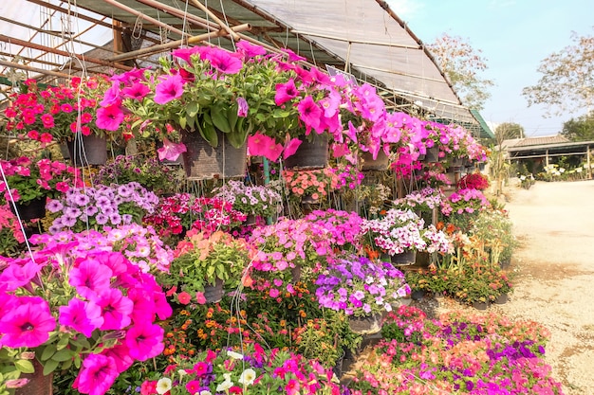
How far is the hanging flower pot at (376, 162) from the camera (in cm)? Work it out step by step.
Edge pixels: (362, 160), (389, 160)
Real size ≈ 13.3 cm
Apparent size = 389 − 362 = 27 px
Focal length ≈ 400 px
Distance = focal length × real size / apparent size = 400 × 13.3 / 27 = 197.0 cm
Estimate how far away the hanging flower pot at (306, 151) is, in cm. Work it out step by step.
Edge pixels: (285, 161), (327, 161)
Real size ≈ 13.9 cm
Apparent size = 327 − 285 = 42 px
Distance = focal length × real size / apparent size = 400 × 13.9 / 42 = 132.4 cm
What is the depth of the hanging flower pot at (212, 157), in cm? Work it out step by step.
Edge pixels: (182, 155), (246, 155)
Real size ≈ 17.5 cm
Apparent size = 246 − 182 = 64 px
Distance = focal length × real size / apparent size = 400 × 17.5 / 64 = 109.4 cm
